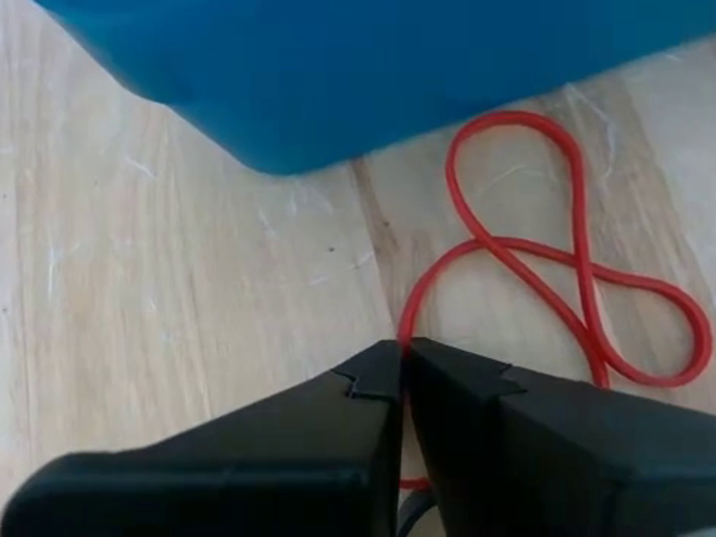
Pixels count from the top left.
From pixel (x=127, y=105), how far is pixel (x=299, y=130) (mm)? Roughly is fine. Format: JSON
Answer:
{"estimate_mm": 54}
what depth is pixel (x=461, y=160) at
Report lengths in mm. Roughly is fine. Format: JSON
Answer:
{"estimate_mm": 101}
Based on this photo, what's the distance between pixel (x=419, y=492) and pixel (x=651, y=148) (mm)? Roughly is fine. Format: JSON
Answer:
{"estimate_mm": 82}
